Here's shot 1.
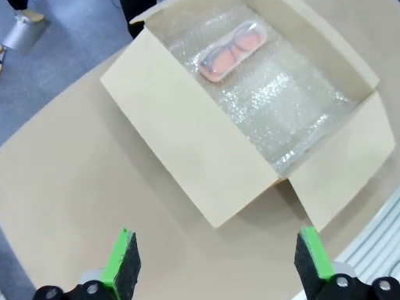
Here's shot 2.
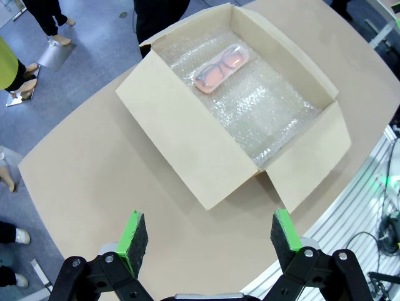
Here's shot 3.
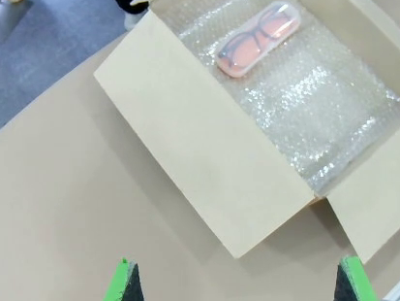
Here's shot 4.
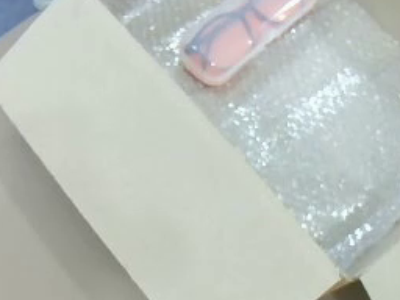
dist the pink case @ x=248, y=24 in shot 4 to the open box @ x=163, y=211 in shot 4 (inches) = 8.6
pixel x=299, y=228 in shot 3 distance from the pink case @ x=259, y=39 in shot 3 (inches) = 11.6
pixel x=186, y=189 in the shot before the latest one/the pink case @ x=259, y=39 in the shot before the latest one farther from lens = pink case @ x=259, y=39 in the shot before the latest one
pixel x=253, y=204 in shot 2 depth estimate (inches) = 19.1
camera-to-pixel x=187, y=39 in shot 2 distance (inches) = 20.5
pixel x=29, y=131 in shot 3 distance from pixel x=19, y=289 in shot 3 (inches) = 10.0
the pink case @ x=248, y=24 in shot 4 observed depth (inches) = 21.6
